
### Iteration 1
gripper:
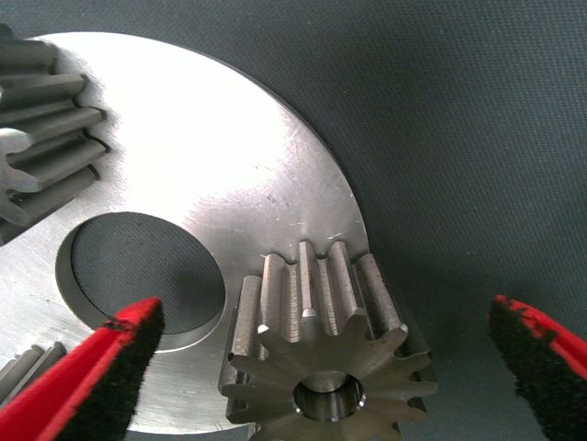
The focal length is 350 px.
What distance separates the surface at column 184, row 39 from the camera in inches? 3.3
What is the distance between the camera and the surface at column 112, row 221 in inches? 4.1
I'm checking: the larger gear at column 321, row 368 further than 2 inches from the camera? Yes.
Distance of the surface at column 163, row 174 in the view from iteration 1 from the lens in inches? 3.6
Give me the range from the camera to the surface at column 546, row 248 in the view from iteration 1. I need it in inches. 4.4

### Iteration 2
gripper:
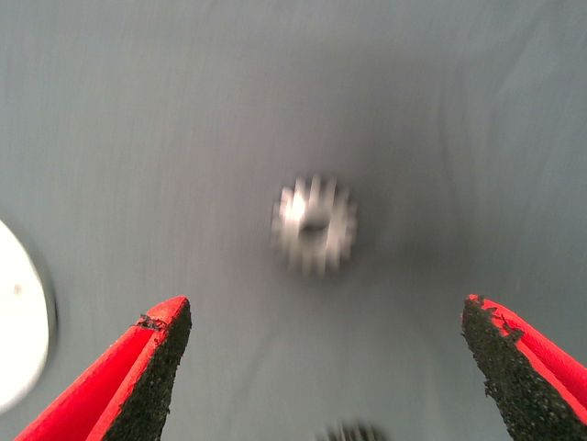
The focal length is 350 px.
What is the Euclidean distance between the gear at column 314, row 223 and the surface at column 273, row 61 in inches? 3.7
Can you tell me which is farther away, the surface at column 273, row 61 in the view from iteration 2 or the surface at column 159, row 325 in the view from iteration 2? surface at column 273, row 61 in the view from iteration 2
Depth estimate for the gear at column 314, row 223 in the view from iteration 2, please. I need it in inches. 8.3

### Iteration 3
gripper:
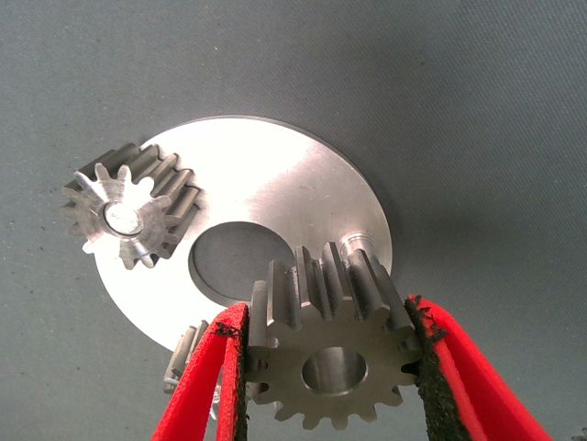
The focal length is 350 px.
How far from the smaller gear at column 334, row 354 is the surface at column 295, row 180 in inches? 2.9
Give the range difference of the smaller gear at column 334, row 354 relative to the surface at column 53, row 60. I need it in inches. -1.5
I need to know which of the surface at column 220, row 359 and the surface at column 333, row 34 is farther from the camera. surface at column 333, row 34

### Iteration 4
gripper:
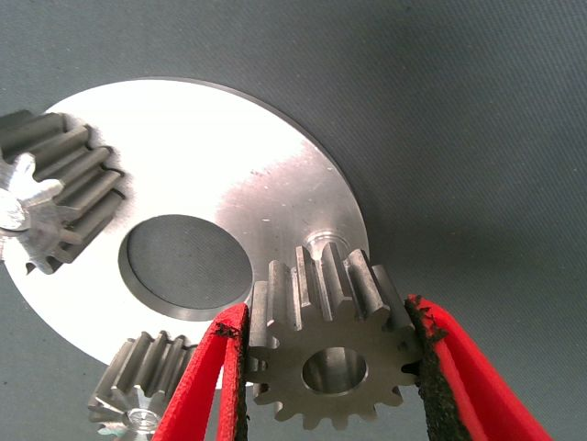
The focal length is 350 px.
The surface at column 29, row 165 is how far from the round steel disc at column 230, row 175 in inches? 2.1
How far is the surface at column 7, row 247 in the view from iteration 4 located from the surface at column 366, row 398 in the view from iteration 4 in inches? 4.0
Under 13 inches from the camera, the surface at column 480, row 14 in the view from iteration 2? Yes.
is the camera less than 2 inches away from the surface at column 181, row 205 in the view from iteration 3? No.
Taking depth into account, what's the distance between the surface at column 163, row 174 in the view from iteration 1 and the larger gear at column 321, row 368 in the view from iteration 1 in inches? 2.4
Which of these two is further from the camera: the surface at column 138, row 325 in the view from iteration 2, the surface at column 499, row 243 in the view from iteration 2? surface at column 499, row 243 in the view from iteration 2
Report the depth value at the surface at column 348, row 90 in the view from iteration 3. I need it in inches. 5.4
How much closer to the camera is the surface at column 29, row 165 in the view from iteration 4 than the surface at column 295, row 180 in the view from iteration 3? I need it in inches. 2.4
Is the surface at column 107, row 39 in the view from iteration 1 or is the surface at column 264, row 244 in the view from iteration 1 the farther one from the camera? surface at column 264, row 244 in the view from iteration 1
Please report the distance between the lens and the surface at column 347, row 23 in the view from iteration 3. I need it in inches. 5.0
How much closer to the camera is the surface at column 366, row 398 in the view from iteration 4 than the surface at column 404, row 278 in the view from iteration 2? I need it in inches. 5.4
